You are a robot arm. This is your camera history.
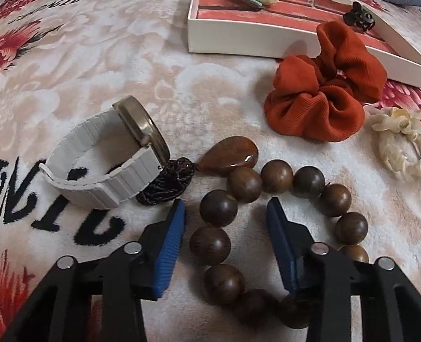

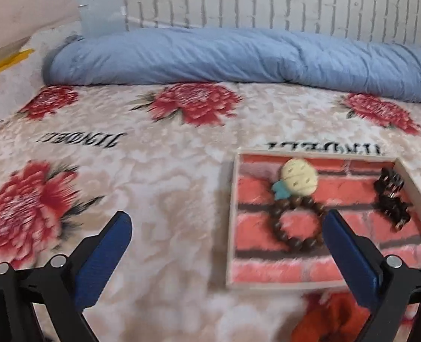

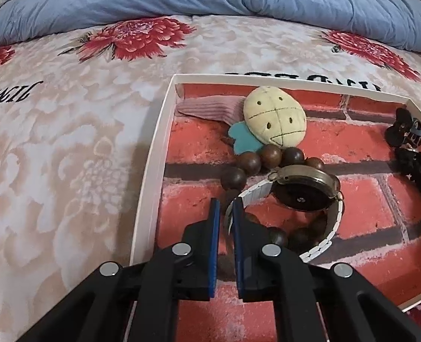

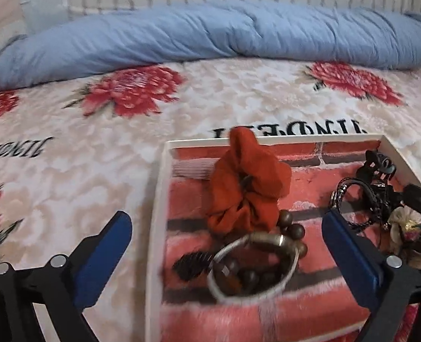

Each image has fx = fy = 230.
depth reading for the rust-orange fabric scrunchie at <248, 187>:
201 millimeters.
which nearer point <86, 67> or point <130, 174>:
Point <130, 174>.
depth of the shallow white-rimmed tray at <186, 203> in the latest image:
259 millimeters.
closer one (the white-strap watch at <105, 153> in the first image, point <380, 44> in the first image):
The white-strap watch at <105, 153> in the first image.
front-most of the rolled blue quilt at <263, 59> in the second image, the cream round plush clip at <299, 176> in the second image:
The cream round plush clip.
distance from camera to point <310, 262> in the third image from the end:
254 millimeters.
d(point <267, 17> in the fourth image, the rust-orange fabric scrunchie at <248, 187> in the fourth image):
602 millimeters.
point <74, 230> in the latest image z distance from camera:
232 millimeters.
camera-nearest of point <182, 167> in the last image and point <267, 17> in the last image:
Point <182, 167> in the last image.
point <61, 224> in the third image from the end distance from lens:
300 millimeters.
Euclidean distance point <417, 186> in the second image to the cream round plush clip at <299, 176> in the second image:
235 millimeters.
